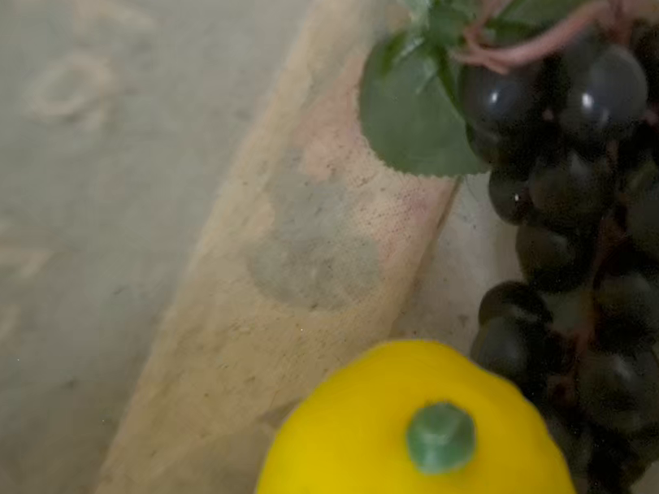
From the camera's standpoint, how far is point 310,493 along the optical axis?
7.0 cm

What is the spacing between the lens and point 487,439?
0.228 feet

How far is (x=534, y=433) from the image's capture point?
0.073 m

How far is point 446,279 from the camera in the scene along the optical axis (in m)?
0.159

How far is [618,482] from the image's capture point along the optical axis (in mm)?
113
